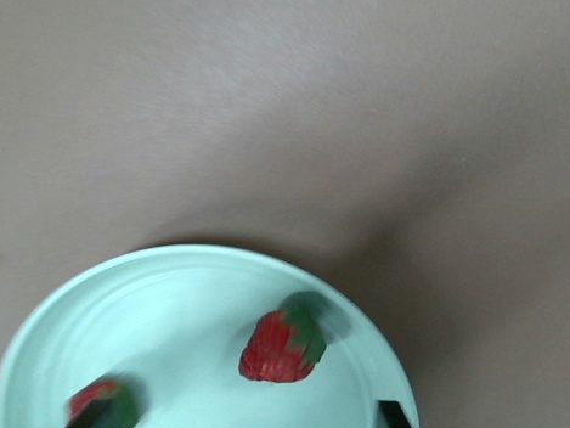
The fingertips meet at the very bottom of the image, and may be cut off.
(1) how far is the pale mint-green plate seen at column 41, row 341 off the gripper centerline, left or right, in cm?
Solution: Close to 9.9cm left.
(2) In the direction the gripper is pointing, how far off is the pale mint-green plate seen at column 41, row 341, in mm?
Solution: About 54mm.
